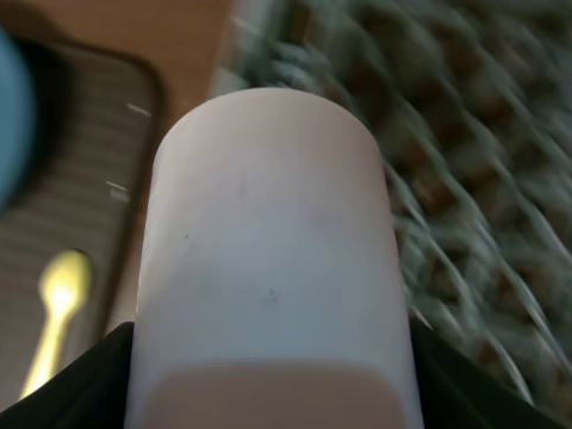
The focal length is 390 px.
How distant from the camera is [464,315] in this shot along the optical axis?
29.7 centimetres

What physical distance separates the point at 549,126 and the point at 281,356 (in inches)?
12.71

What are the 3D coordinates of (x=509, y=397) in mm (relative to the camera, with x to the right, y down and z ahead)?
(37, 30, 66)

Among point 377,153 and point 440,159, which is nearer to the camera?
point 377,153

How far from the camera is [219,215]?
8.3 cm

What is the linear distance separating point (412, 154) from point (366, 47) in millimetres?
93

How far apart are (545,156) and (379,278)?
0.28 m

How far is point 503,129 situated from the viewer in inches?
12.06

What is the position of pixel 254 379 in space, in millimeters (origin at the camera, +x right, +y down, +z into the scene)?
(-6, 30, 70)

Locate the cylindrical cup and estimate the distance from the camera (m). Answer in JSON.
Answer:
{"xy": [272, 240], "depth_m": 0.080}

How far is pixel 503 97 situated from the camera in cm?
30.7

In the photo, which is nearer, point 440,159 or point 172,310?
point 172,310

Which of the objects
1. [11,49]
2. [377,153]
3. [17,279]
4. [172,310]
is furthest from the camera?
[17,279]

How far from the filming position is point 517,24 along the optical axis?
1.004 ft

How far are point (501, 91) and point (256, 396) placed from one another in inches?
12.61

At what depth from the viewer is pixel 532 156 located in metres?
0.30

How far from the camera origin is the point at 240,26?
227 mm

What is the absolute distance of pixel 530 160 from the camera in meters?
0.30
